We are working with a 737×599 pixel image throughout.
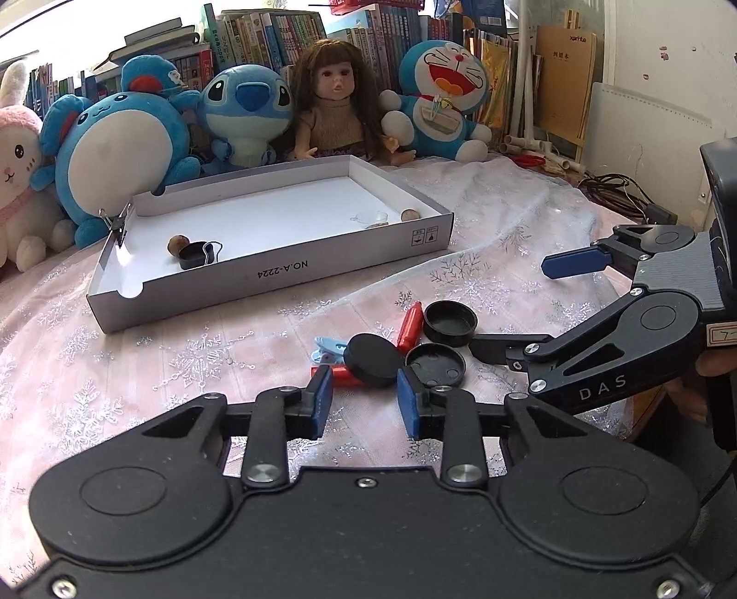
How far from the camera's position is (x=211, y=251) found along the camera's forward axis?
10.73 inches

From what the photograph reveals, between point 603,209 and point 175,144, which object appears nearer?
point 175,144

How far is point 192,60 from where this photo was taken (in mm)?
419

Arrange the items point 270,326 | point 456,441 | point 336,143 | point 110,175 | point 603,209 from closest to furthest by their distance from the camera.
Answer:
point 456,441
point 270,326
point 110,175
point 603,209
point 336,143

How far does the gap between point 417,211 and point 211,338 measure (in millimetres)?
225

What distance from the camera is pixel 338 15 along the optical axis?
21.39 inches

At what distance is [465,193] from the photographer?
40.2 cm

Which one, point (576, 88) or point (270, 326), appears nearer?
point (270, 326)

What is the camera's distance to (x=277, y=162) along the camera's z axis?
0.470 meters

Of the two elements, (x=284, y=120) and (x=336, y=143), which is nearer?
(x=284, y=120)

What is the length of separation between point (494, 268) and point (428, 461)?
178 mm

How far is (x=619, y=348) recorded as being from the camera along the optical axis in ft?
0.362

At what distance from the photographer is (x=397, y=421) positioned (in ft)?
0.511

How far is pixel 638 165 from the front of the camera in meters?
0.469

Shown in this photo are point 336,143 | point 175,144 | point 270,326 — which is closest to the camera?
point 270,326

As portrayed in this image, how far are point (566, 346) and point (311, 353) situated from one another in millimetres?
136

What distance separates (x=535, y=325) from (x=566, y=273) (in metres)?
0.058

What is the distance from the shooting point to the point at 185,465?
56mm

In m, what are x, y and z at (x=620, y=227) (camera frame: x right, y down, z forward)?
(0.184, -0.045, 0.197)

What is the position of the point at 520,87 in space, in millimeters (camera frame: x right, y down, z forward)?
(358, -471, 638)

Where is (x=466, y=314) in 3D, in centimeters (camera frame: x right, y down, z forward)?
(6.4, 1.5, 21.2)

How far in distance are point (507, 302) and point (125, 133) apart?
0.446m

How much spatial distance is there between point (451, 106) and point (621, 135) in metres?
0.364
